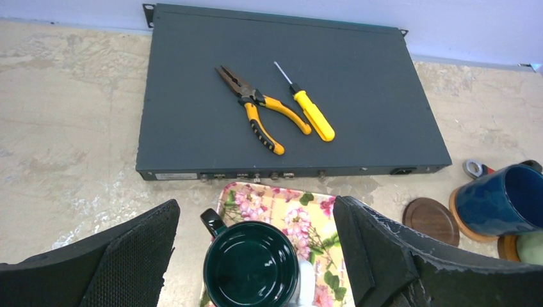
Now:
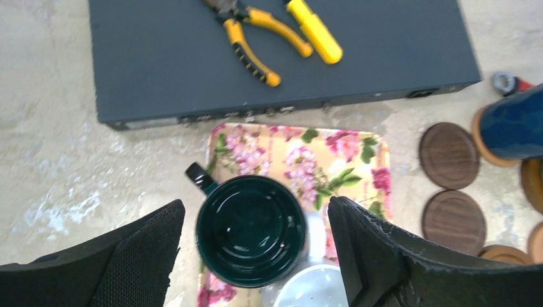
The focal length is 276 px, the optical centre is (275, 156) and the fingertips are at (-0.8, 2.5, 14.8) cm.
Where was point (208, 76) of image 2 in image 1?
[227, 143]
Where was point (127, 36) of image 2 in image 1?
[170, 109]
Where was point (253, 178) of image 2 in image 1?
[256, 223]
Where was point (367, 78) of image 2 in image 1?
[355, 155]
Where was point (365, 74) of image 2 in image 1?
[354, 151]
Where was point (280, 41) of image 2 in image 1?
[288, 121]
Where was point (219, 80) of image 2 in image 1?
[236, 147]
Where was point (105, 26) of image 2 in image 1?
[154, 101]
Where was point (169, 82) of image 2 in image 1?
[196, 145]
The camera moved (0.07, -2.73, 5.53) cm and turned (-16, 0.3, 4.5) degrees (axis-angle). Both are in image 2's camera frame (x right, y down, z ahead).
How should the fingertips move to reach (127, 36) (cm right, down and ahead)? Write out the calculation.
Match in image 1: (170, 109)
Lens distortion: small
Corrected for the turn = (170, 109) rotated by (16, -0.3, -4.5) degrees = (152, 33)
Disparity in x = 152 - 127 = 25 px
Pixels from centre = 152 - 275 = -123 px
Depth = (focal length * move right - pixels from centre * move ahead) / disparity = (276 * 0.07 - (-123) * 5.53) / 25 = (19.32 - (-680.19)) / 25 = 699.51 / 25 = 28.0 cm
Right of the camera: about -15.2 cm
Down from the camera: about -12.3 cm
Offset = (right, down, depth) - fingertips = (-15.2, -12.3, 28.0) - (-0.8, 2.5, 14.8) = (-14.4, -14.8, 13.2) cm
Between the fingers? no
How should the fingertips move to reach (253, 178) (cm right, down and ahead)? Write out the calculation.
Match in image 1: (256, 223)
Lens distortion: small
Corrected for the turn = (256, 223) rotated by (16, -0.3, -4.5) degrees = (257, 146)
Disparity in y = 146 - 178 = -32 px
Pixels from centre = 146 - 156 = -10 px
Depth = (focal length * move down - pixels from centre * move ahead) / disparity = (276 * (-2.73) - (-10) * 5.53) / (-32) = (-753.48 - (-55.3)) / (-32) = -698.18 / (-32) = 21.8 cm
Right of the camera = (x - centre x) * depth / focal length = (253 - 275) * 21.8 / 276 = -1.7 cm
Down from the camera = (y - centre y) * depth / focal length = (178 - 156) * 21.8 / 276 = 1.7 cm
Offset = (right, down, depth) - fingertips = (-1.7, 1.7, 21.8) - (-0.8, 2.5, 14.8) = (-0.9, -0.8, 7.0) cm
Between the fingers? no
